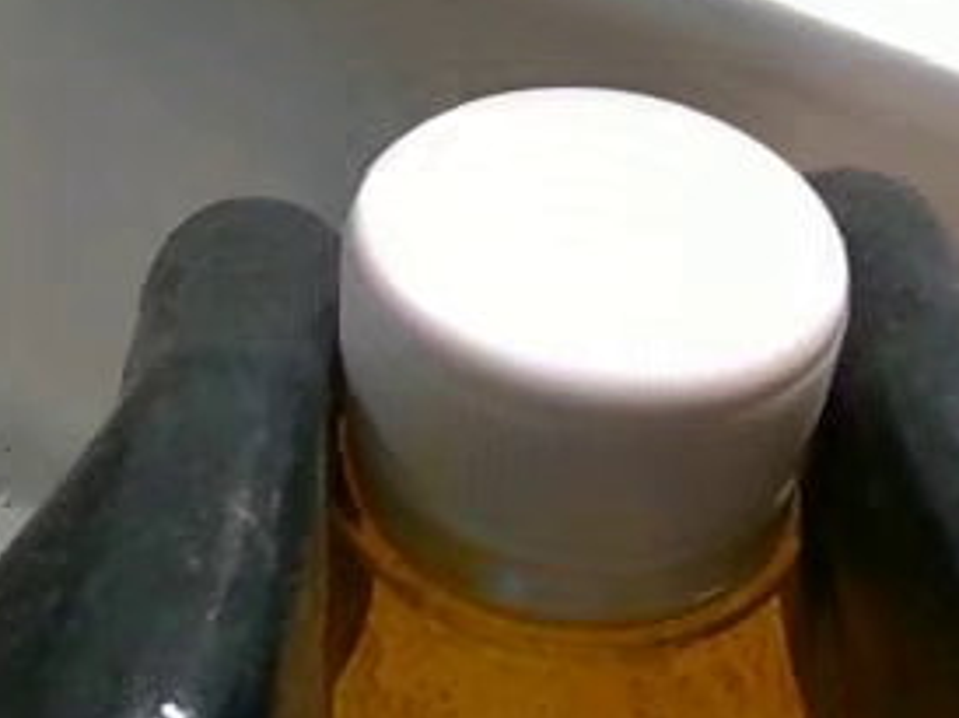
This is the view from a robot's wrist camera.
Would you mind estimating how wide the white cap is? Use m. I'd say 0.026 m.
